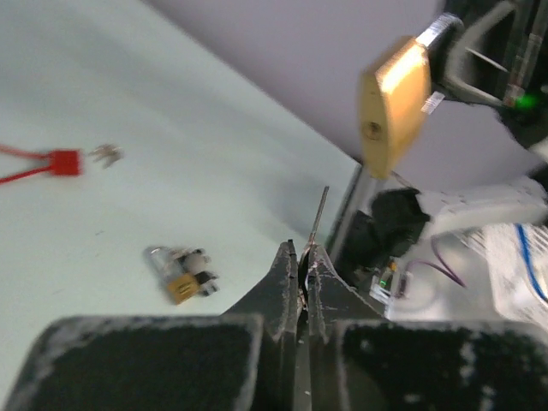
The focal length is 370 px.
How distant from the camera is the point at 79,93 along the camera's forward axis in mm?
553

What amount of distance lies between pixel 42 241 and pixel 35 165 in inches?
4.03

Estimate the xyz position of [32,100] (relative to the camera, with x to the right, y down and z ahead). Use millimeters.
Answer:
(-313, -137, 509)

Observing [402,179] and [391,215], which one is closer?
[391,215]

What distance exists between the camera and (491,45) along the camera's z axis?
9.53 inches

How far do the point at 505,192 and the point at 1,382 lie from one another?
0.621 meters

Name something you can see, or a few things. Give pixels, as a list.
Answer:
- thin metal key [318, 217]

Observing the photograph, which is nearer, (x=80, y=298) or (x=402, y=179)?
(x=80, y=298)

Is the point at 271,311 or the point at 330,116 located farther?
the point at 330,116

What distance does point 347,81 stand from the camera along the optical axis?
0.754 metres

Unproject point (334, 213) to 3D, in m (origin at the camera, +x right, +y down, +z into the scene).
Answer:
(0.110, 0.015, 0.660)

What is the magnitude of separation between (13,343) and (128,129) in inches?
12.29

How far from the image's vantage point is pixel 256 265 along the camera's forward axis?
1.702ft

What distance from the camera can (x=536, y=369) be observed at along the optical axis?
2.9cm

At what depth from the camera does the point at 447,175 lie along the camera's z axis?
2.600ft

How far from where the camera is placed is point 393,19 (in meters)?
0.655

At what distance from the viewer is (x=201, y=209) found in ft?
1.743

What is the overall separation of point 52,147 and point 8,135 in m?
0.044
